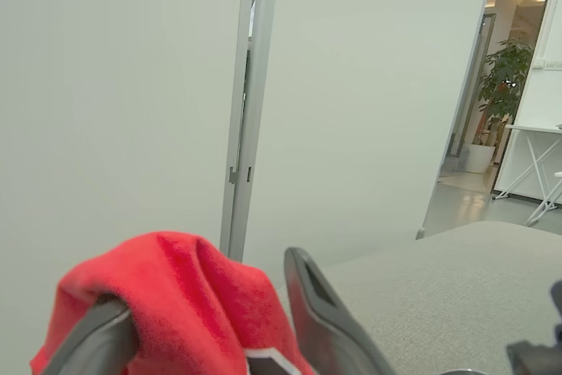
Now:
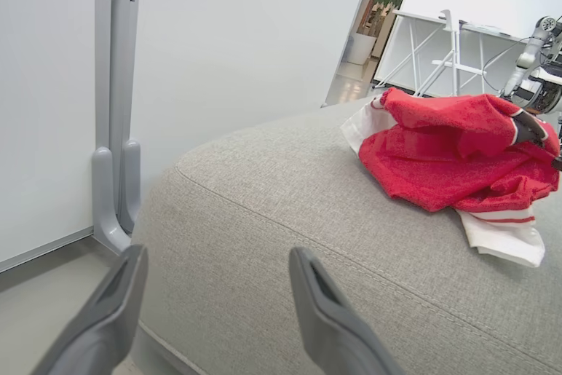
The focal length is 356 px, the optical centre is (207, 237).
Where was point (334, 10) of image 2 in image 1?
[421, 154]
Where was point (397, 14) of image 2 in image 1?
[511, 128]
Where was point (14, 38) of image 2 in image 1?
[173, 216]
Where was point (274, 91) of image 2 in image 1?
[366, 225]
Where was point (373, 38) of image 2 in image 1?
[492, 148]
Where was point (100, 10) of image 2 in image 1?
[226, 193]
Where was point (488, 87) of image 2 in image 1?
out of view
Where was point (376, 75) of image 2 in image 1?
[496, 185]
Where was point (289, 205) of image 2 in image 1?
hidden
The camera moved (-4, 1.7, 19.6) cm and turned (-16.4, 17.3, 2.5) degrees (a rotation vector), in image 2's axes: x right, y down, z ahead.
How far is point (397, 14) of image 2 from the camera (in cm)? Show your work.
In image 1: (511, 128)
Lens distortion: too large to triangulate
Estimated depth ≈ 337.1 cm
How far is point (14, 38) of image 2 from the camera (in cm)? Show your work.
In image 1: (173, 216)
Lens distortion: too large to triangulate
Estimated depth ≈ 43.2 cm
